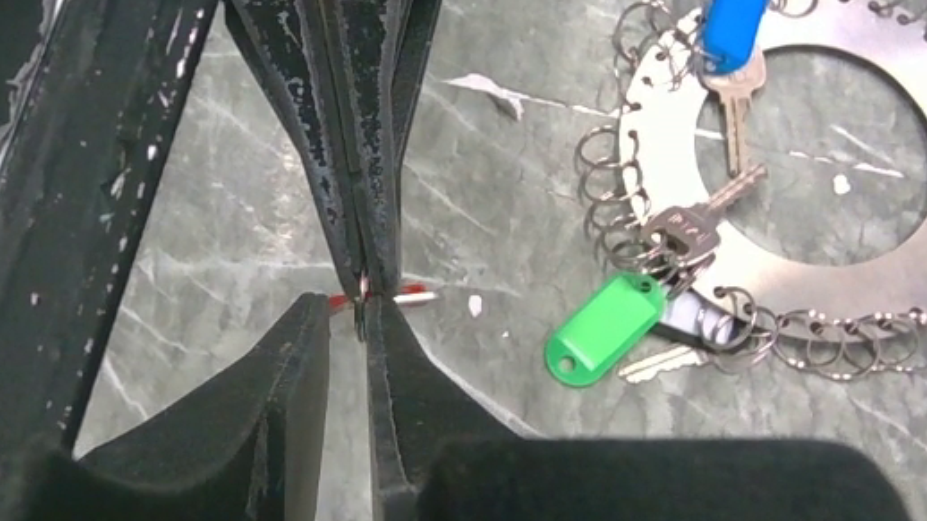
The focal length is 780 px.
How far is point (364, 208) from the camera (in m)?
0.140
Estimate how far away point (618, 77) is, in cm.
30.4
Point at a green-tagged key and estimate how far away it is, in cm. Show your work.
Location: (612, 319)
Edge pixels: (556, 377), (653, 279)
Span in pixels = √((653 - 556)² + (377 - 279)²) = 138 px
Real span ≈ 4.9 cm
Distance = focal length · real span / span in pixels = 780 · 4.9 / 138 = 27.7 cm
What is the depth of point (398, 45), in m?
0.138
